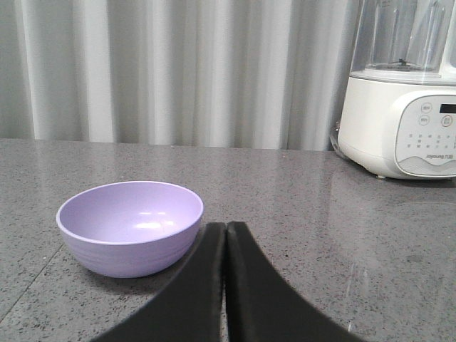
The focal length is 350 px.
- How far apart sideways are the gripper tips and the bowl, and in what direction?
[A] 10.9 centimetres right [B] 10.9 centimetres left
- B
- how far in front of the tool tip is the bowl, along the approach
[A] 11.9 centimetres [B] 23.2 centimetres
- B
